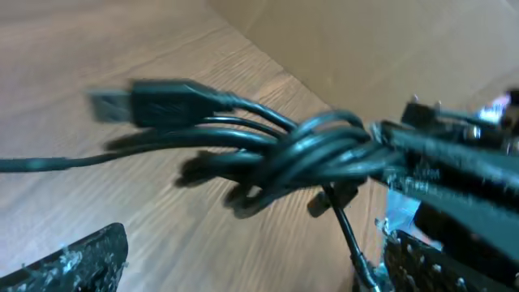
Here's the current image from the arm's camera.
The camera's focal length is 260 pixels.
> If the camera had to dodge the USB plug at pixel (158,102), which way should it dodge, right or left?
Right.
> Going to the USB plug at pixel (158,102) after the knot at pixel (308,154), would the gripper head right or left?
Left.
